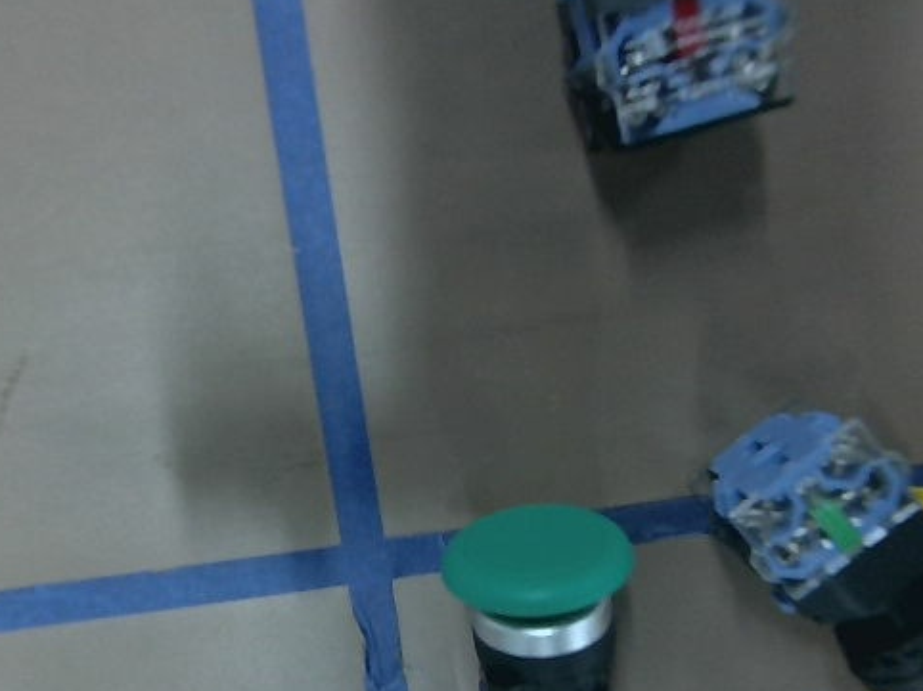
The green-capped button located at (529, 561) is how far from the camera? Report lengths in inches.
6.9 inches
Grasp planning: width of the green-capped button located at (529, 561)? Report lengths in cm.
3.8 centimeters
